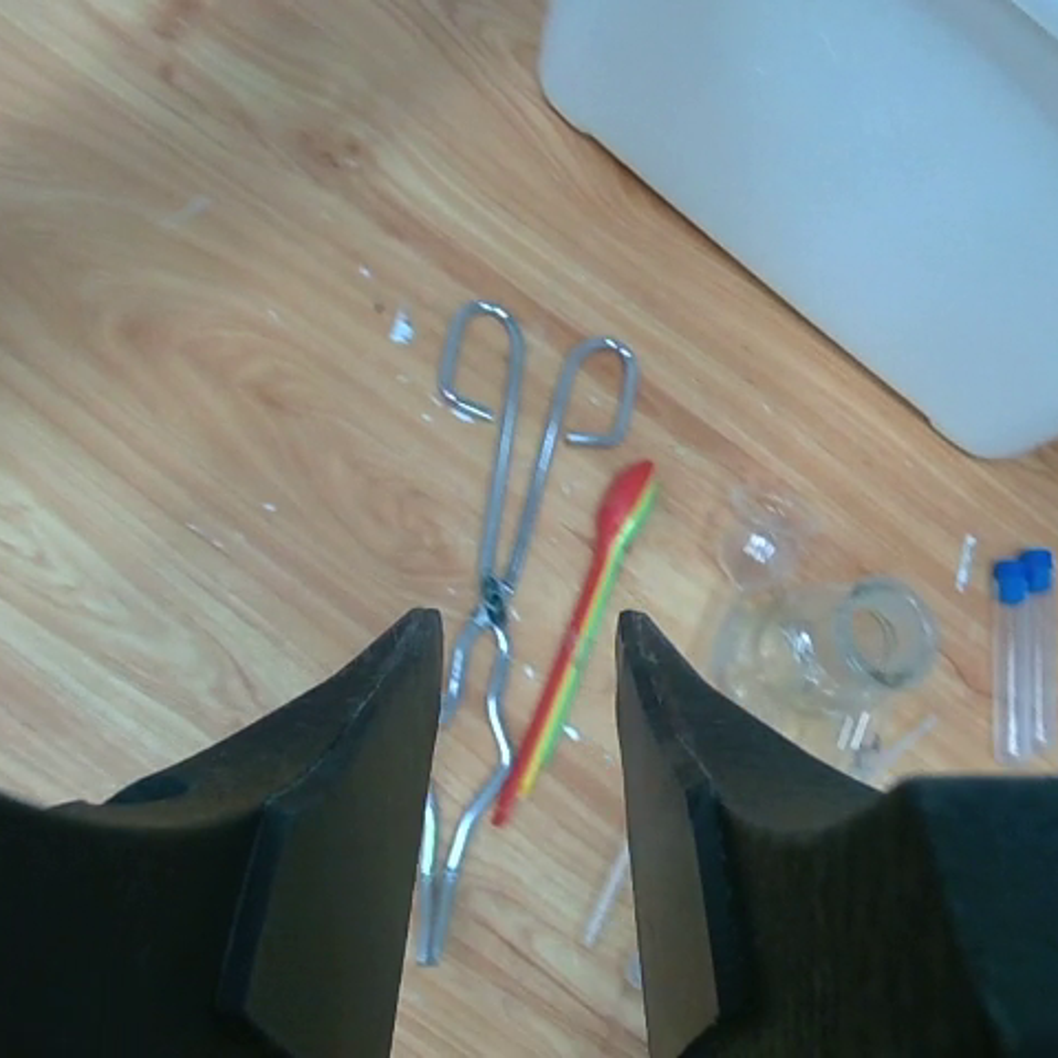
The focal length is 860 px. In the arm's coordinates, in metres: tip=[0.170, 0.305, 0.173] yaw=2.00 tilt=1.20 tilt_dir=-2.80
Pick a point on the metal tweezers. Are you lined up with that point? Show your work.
Metal tweezers: at (494, 585)
Where the gripper would land if lowered straight down: (446, 723)
Offset right in the image ≈ 0.015 m
Offset up in the image ≈ 0.049 m
Image right, in the arm's axes = (cos(yaw), sin(yaw)) = (cos(2.00), sin(2.00)) = (-0.416, 0.909)
Image up, in the arm's axes = (-sin(yaw), cos(yaw)) = (-0.909, -0.416)
Move = offset right × image right + offset up × image up = 0.015 × (-0.416, 0.909) + 0.049 × (-0.909, -0.416) = (-0.051, -0.007) m
New position = tip + move = (0.170, 0.305) + (-0.051, -0.007) = (0.119, 0.298) m
Distance to move = √((-0.051)² + (-0.007)²) = 0.051 m
Lined up (within 0.02 m)? 0.051 ≥ 0.02, so no
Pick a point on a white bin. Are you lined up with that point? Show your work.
White bin: at (1008, 197)
Where the gripper would land if lowered straight down: (446, 723)
Offset right in the image ≈ 0.158 m
Offset up in the image ≈ 0.153 m
Image right, in the arm's axes = (cos(yaw), sin(yaw)) = (cos(2.00), sin(2.00)) = (-0.416, 0.909)
Image up, in the arm's axes = (-sin(yaw), cos(yaw)) = (-0.909, -0.416)
Move = offset right × image right + offset up × image up = 0.158 × (-0.416, 0.909) + 0.153 × (-0.909, -0.416) = (-0.205, 0.080) m
New position = tip + move = (0.170, 0.305) + (-0.205, 0.080) = (-0.035, 0.385) m
Distance to move = √((-0.205)² + 0.080²) = 0.220 m
Lined up (within 0.02 m)? 0.220 ≥ 0.02, so no
